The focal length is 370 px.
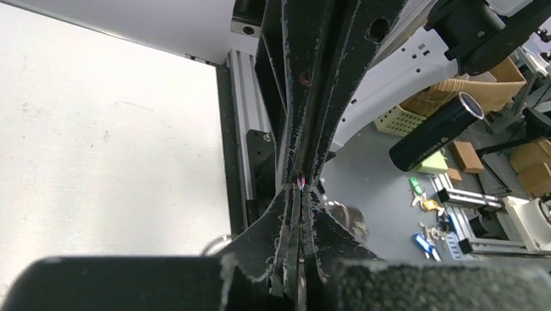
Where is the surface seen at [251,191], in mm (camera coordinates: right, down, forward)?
(-35, 55, 575)

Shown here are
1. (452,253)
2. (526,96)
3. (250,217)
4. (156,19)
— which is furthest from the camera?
(526,96)

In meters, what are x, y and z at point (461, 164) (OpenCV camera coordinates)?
(1.455, 0.069, 2.753)

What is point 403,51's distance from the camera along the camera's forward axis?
459 millimetres

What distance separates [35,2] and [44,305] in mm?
694

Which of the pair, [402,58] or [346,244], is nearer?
[346,244]

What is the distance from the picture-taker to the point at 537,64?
2969 millimetres

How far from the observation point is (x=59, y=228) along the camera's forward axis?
0.416 metres

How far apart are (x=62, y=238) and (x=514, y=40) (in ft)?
1.778

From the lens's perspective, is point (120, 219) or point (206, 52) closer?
point (120, 219)

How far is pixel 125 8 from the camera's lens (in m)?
0.629

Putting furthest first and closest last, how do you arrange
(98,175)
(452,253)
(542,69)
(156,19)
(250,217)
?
(542,69) → (452,253) → (156,19) → (250,217) → (98,175)

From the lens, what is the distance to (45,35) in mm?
549

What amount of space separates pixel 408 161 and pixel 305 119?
715 millimetres

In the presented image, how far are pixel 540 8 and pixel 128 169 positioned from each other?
0.519 m

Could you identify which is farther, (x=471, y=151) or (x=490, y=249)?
(x=471, y=151)

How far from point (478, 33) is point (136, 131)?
1.515 feet

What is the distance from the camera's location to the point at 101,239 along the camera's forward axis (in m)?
0.431

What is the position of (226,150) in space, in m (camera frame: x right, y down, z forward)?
(-0.077, -0.009, 0.600)

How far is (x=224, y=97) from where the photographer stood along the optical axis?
67.1 cm

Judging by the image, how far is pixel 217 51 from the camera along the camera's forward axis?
2.472 ft

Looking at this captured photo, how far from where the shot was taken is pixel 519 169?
3.494 meters

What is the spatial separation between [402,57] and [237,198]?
12.05 inches
